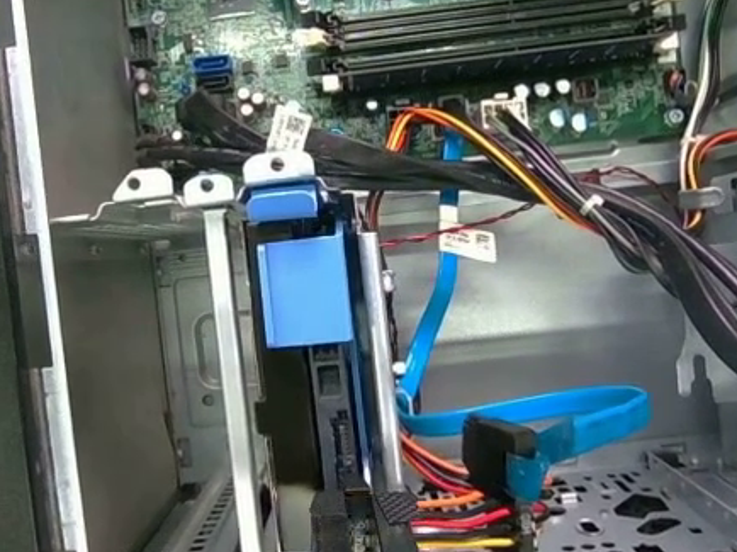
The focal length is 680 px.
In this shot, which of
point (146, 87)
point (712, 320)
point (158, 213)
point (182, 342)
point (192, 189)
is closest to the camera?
point (192, 189)

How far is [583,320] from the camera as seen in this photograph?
327 mm

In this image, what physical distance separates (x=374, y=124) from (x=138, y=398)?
15.5 cm

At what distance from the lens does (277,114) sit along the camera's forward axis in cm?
22.9

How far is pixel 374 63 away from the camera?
0.295 metres

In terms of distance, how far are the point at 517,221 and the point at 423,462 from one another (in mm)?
163

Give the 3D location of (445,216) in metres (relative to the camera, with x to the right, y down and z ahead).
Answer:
(0.029, -0.023, 0.263)

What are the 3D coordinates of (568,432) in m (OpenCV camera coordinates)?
(0.055, 0.043, 0.193)

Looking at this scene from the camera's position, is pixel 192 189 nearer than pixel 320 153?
Yes

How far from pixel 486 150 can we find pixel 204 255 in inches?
5.64

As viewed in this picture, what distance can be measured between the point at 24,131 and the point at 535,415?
0.164 meters

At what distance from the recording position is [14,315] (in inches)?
5.91

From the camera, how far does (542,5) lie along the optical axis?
298 millimetres

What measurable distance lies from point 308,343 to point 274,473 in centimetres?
3.5

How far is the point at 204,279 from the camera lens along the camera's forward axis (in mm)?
321

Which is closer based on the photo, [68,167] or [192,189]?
[192,189]

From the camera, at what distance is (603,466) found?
0.326 m

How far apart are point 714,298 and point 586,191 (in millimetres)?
61

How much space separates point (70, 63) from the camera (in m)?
0.219

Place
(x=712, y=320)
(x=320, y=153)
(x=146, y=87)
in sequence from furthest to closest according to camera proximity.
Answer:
(x=146, y=87)
(x=320, y=153)
(x=712, y=320)

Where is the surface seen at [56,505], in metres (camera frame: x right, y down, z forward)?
(-0.074, 0.055, 0.156)

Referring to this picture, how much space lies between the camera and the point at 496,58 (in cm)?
27.9

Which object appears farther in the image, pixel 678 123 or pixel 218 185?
pixel 678 123
